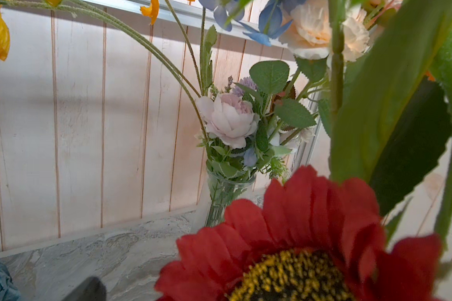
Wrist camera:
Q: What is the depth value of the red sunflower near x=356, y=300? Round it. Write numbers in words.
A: seven centimetres
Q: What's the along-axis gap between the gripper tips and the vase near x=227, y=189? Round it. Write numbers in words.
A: twenty-one centimetres
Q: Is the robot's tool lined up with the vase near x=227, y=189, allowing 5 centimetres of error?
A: nope
